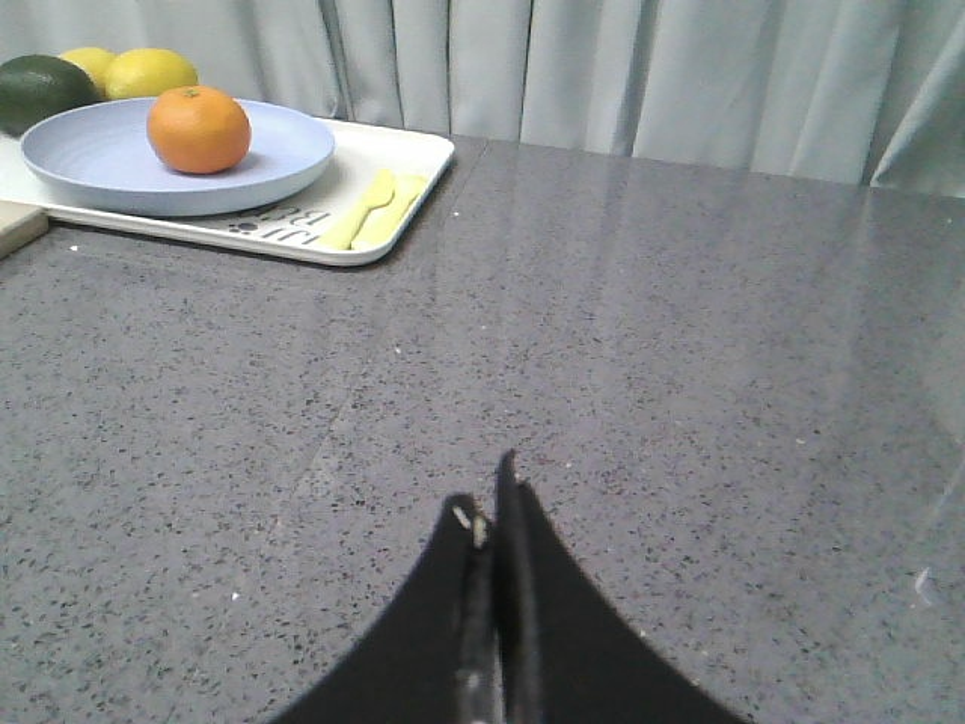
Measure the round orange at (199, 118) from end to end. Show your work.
Physical span ~ 6.4 cm
Endpoints: (199, 86), (199, 172)
Span in the image = 172 - 86 = 86 px
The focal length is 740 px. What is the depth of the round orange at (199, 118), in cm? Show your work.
Distance = focal length * physical span / span in the image = 740 * 6.4 / 86 = 55.1 cm
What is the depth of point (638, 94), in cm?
71.8
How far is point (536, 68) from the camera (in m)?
0.71
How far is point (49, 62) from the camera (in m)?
0.61
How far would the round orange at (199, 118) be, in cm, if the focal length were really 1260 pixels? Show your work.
Distance = focal length * physical span / span in the image = 1260 * 6.4 / 86 = 93.8 cm
